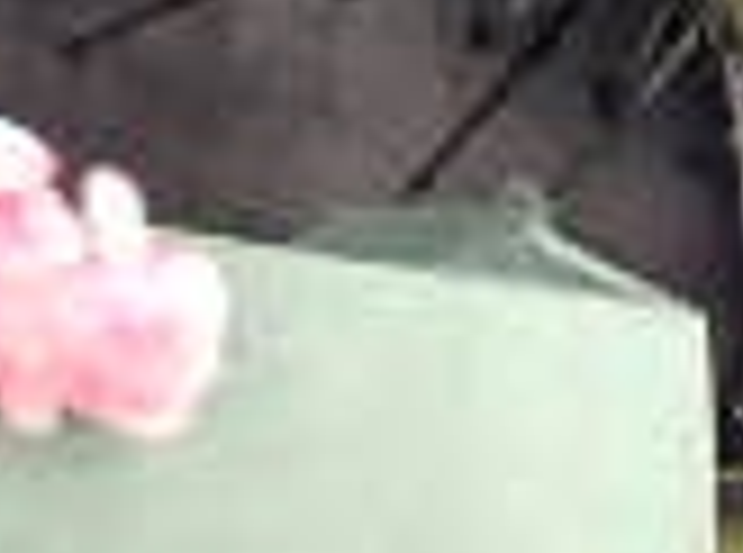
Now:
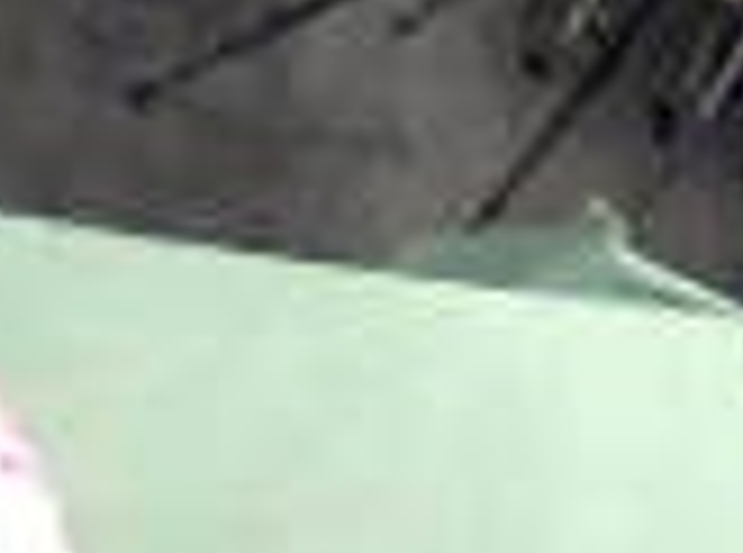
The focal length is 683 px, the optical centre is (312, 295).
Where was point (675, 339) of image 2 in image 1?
[590, 333]
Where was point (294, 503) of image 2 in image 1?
[172, 488]
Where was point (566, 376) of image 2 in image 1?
[468, 364]
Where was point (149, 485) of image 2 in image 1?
[21, 467]
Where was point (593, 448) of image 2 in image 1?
[493, 438]
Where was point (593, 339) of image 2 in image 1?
[500, 328]
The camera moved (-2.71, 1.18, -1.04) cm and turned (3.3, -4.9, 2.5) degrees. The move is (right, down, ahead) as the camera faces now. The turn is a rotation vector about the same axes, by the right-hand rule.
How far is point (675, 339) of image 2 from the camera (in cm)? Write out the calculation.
In image 1: (590, 333)
Lens distortion: too large to triangulate
Estimated depth ≈ 51.3 cm
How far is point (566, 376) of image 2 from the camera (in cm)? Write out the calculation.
In image 1: (468, 364)
Lens distortion: too large to triangulate
Estimated depth ≈ 43.9 cm
